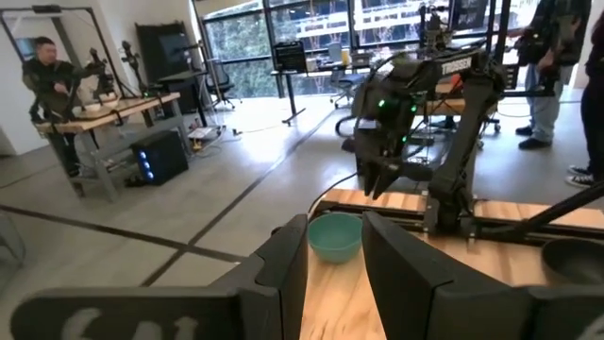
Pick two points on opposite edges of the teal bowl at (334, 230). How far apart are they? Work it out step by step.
Physical size ≈ 13.5 cm
Edges: (335, 213), (335, 263)
Size in pixels = 263 - 213 = 50 px
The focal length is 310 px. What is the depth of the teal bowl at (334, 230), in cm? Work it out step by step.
Depth = focal length · physical size / size in pixels = 310 · 13.5 / 50 = 83.7 cm
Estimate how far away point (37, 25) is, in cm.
377.9
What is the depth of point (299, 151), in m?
3.850
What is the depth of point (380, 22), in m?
4.586
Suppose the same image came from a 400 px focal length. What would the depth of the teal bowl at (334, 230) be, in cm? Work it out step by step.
Depth = focal length · physical size / size in pixels = 400 · 13.5 / 50 = 108.0 cm
